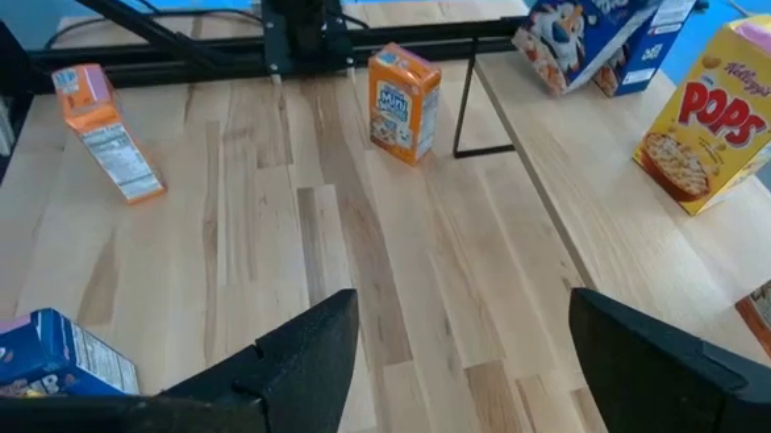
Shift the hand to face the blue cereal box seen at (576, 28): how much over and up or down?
right: 11.2 cm and up: 9.1 cm
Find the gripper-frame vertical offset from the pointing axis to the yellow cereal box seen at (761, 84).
up: 4.9 cm
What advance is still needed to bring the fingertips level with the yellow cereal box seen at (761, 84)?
around 18.4 cm
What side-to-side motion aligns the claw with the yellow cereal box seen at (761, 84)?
right: 19.6 cm
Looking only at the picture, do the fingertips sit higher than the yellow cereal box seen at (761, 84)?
no
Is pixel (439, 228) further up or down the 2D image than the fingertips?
up
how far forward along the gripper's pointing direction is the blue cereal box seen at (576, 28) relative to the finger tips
around 29.6 cm
